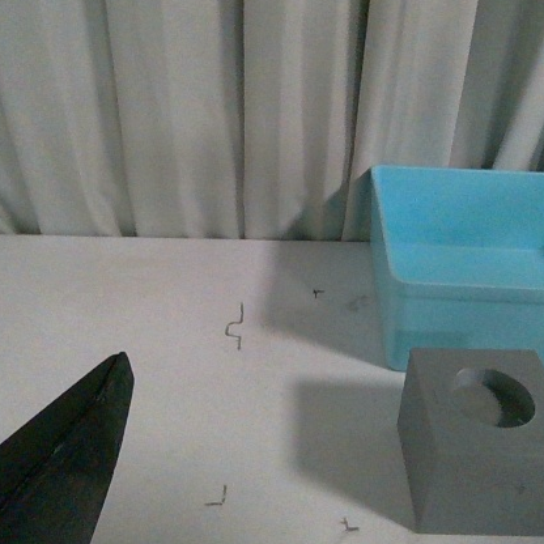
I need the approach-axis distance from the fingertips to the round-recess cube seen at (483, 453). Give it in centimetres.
12.1 centimetres.
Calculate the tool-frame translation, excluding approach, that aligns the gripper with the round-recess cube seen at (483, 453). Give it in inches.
4.1 inches to the right, then 7.1 inches down.
